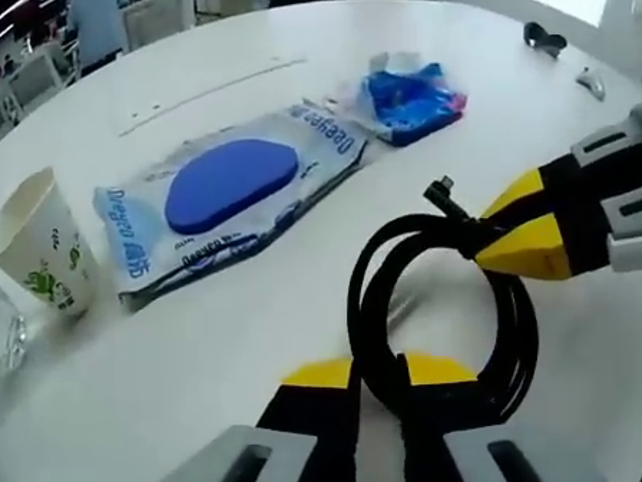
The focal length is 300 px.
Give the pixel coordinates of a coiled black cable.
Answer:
(366,290)

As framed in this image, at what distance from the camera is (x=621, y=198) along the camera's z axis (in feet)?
0.256

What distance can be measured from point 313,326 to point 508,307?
0.105 meters

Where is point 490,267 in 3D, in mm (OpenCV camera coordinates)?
(81, 14, 129)

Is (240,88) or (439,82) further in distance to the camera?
(240,88)

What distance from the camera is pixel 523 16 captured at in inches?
51.75

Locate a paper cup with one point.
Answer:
[42, 244]

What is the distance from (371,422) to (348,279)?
0.270ft

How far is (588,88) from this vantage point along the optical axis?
0.437 m

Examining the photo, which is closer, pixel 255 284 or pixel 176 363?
pixel 176 363

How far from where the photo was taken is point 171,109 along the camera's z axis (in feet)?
1.080

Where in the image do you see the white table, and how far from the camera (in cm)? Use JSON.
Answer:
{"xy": [240, 362], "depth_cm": 14.8}

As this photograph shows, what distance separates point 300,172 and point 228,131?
0.091m

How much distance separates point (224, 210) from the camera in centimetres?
20.1

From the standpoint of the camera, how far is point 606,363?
0.118 meters

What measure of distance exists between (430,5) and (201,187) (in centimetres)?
132.8

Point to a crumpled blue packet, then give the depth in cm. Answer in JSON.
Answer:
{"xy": [409, 101], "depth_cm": 28.1}

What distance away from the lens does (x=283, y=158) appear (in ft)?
0.761

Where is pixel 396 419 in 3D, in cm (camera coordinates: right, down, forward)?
(3.3, 8.7, 12.5)

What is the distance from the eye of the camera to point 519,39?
66.8cm

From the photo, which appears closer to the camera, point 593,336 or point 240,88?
point 593,336
